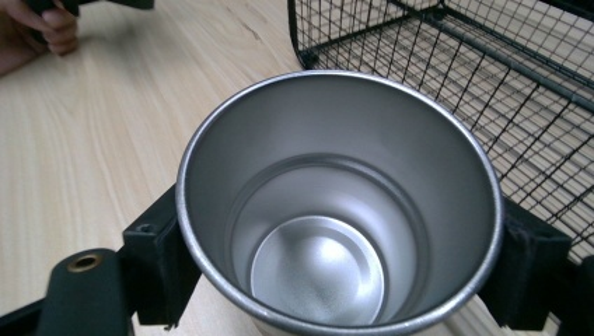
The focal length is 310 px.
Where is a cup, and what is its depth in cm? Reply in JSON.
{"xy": [329, 231], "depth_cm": 12.3}
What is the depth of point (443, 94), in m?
0.271
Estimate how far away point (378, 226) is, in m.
0.112
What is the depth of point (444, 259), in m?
0.080
